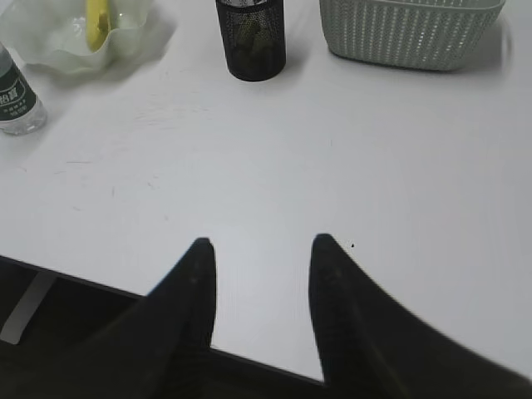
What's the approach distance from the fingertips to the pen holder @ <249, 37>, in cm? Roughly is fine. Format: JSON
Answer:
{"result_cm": 39}
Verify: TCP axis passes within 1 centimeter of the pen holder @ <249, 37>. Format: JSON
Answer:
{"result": false}
